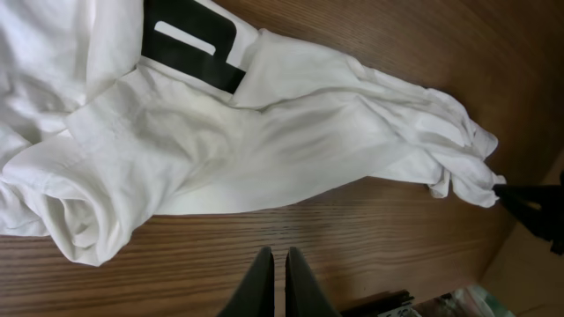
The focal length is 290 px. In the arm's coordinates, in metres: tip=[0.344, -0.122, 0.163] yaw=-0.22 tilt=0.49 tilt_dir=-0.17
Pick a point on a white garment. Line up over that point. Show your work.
White garment: pixel (161, 152)
Where the gripper would land: (190, 131)
Error right in the image ~ -0.022 m
Error up in the image ~ -0.006 m
Image right, in the arm's axes = (cos(yaw), sin(yaw)) = (cos(-0.22), sin(-0.22)) = (0.976, -0.218)
Image up, in the arm's axes = (-sin(yaw), cos(yaw)) = (0.218, 0.976)
Move = error right * image right + error up * image up = -0.022 * (0.976, -0.218) + (-0.006) * (0.218, 0.976) = (-0.023, -0.001) m
Goal = tip + move = (0.344, -0.122) + (-0.023, -0.001) = (0.321, -0.123) m
Distance to move = sqrt((-0.023)**2 + (-0.001)**2) = 0.023 m
Lined up before the move (within 0.02 m)? 0.023 >= 0.02, so no
